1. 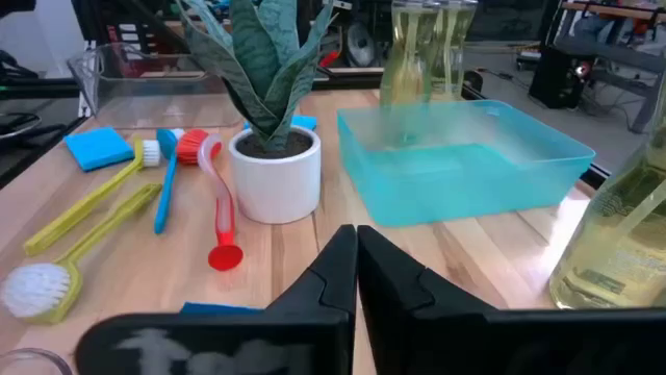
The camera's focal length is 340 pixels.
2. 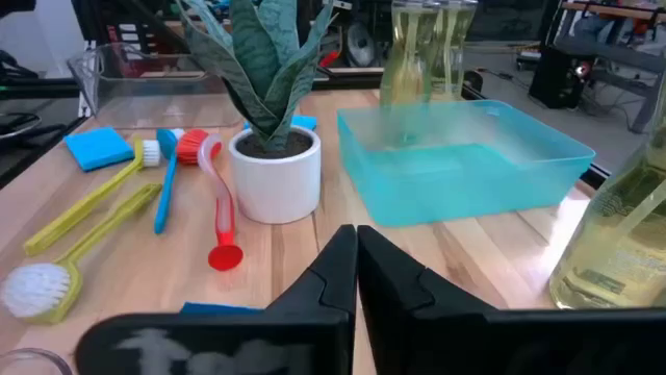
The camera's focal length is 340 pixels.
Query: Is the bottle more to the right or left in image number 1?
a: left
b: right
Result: b: right
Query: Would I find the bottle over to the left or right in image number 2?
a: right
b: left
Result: a: right
